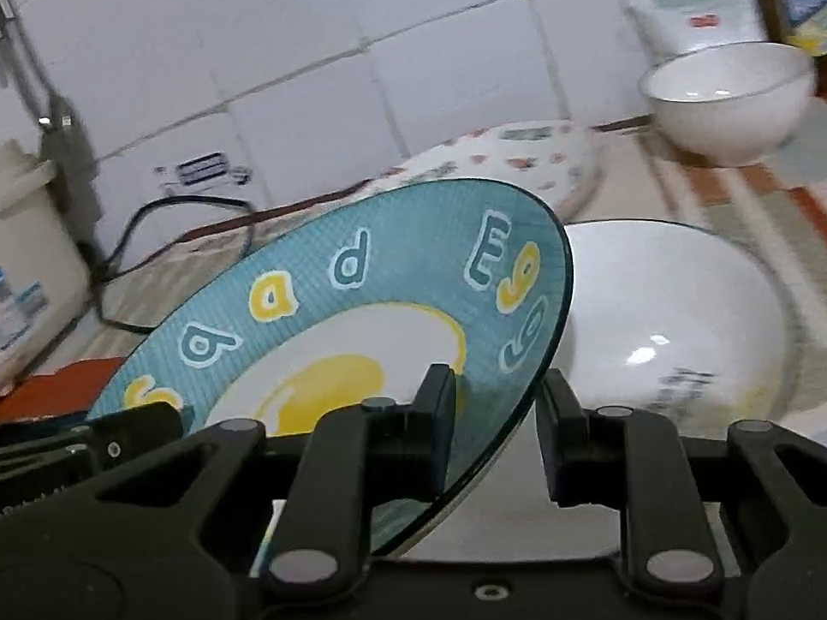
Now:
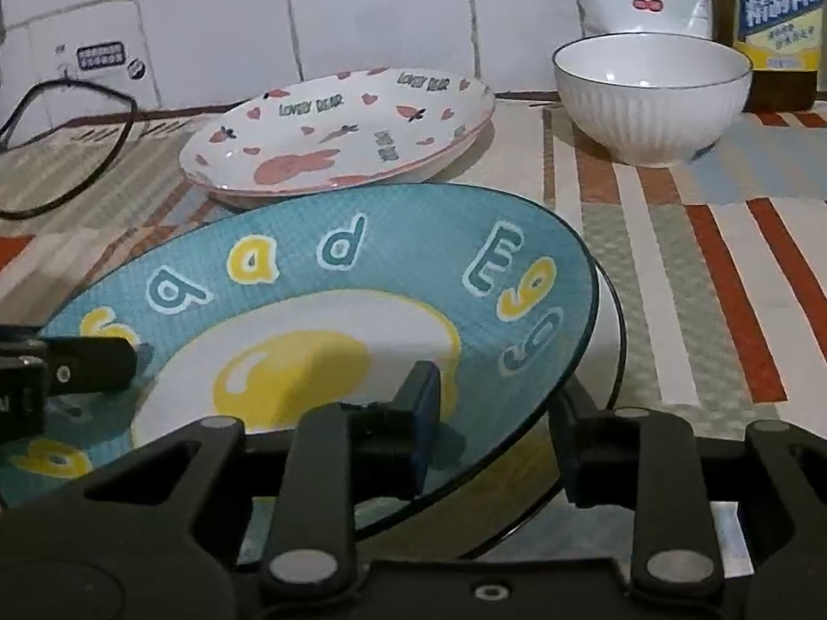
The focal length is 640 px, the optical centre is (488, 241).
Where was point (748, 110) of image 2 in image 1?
[816, 96]
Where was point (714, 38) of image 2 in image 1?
[768, 38]
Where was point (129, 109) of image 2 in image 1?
[243, 213]
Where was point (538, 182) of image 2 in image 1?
[656, 200]
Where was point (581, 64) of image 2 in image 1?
[663, 88]
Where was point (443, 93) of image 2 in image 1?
[547, 140]
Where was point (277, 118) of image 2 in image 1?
hidden
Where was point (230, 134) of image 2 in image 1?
hidden
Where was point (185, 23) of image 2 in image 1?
[282, 124]
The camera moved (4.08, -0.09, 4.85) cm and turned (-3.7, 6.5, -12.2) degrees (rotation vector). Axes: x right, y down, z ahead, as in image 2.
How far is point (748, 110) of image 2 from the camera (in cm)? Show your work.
Match in image 1: (816, 96)
Lens distortion: too large to triangulate
Depth by eye ≈ 43.8 cm
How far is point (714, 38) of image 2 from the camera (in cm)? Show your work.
Match in image 1: (768, 38)
Lens distortion: too large to triangulate
Depth by eye ≈ 44.6 cm
